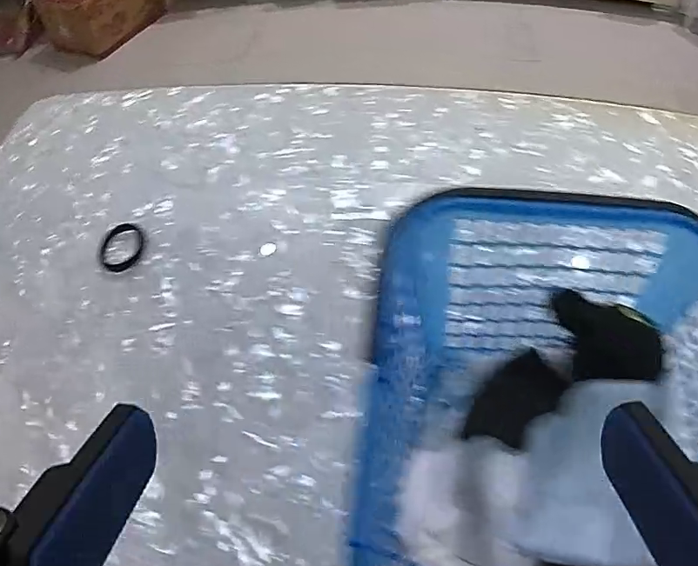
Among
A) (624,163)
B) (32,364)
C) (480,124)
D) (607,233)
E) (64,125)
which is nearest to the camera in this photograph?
(607,233)

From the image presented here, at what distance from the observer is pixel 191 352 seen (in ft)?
1.211

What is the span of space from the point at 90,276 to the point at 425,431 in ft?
1.012

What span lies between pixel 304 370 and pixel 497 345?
129mm

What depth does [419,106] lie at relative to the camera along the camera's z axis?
1.631 feet

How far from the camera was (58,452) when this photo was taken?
1.087 feet

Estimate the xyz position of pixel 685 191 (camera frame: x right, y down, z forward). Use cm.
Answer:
(30.3, -7.9, 40.7)

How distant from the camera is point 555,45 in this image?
129.1 cm

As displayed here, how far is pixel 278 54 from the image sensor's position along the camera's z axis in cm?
135.9

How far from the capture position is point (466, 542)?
222 mm

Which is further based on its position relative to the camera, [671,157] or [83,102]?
[83,102]

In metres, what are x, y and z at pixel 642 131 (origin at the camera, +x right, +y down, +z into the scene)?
(0.289, -0.147, 0.454)

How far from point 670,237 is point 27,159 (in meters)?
0.619

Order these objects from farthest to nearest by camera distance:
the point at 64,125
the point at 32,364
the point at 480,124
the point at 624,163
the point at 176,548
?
1. the point at 64,125
2. the point at 480,124
3. the point at 624,163
4. the point at 32,364
5. the point at 176,548

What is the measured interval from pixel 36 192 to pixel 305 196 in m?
0.299

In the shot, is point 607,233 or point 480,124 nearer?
point 607,233

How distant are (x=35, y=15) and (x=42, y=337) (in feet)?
6.356

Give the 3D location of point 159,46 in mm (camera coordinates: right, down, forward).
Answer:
(-599, -724, 1467)

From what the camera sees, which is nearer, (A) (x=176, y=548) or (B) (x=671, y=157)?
(A) (x=176, y=548)

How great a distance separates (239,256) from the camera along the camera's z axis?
413 mm

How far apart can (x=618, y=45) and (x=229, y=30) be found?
1163 mm

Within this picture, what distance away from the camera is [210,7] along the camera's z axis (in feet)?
5.159

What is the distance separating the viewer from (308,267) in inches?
15.79
